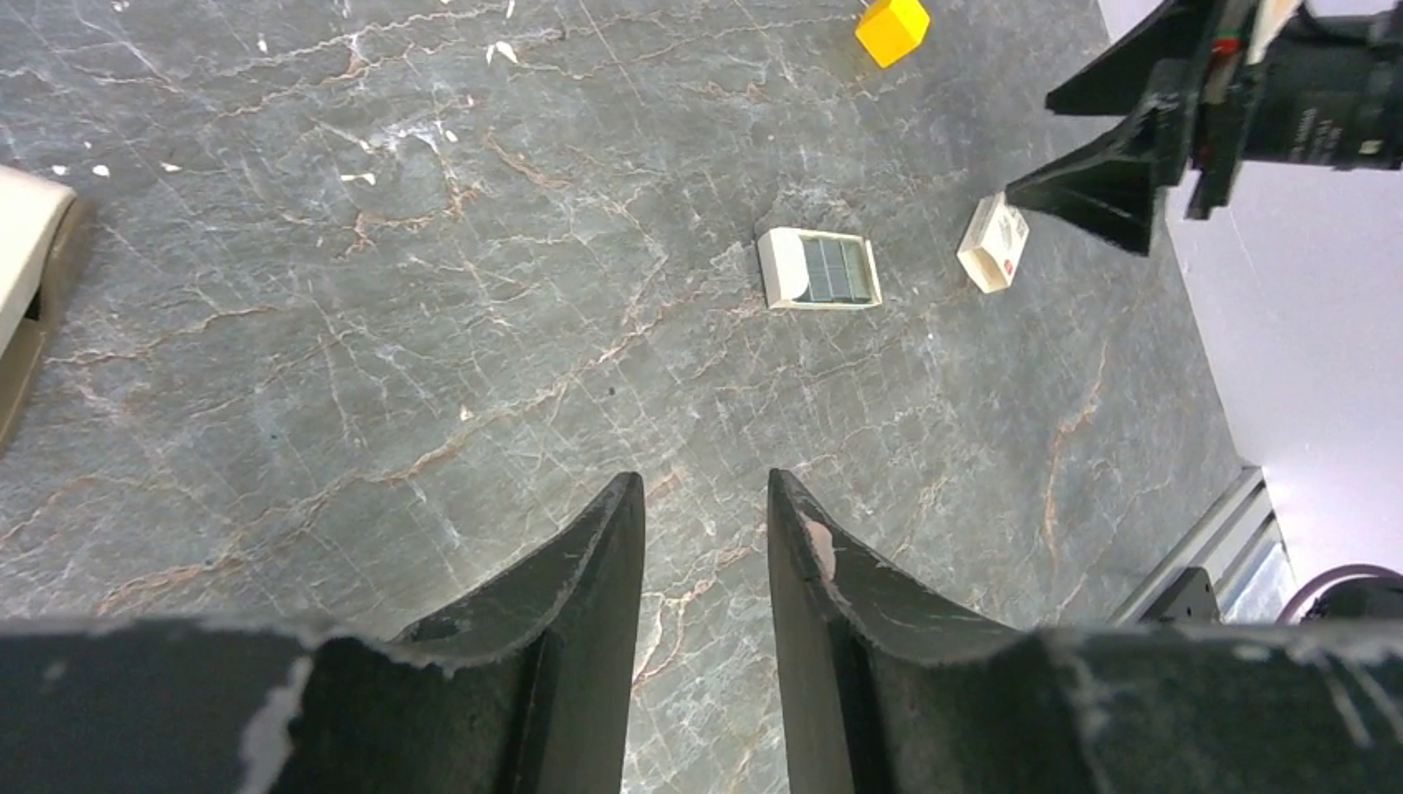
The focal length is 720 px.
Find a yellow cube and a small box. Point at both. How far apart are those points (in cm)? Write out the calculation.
Yellow cube: pixel (889, 37), depth ≈ 36.9 cm
Small box: pixel (996, 239), depth ≈ 39.1 cm
Gap in the image plane ≈ 11.9 cm
Depth gap = 39.1 - 36.9 = 2.2 cm
Distance = √(gap in the image plane² + depth gap²) = √(11.9² + 2.2²) = 12.1 cm
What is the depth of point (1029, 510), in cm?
39.2
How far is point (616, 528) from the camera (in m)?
0.11
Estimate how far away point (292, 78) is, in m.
0.20
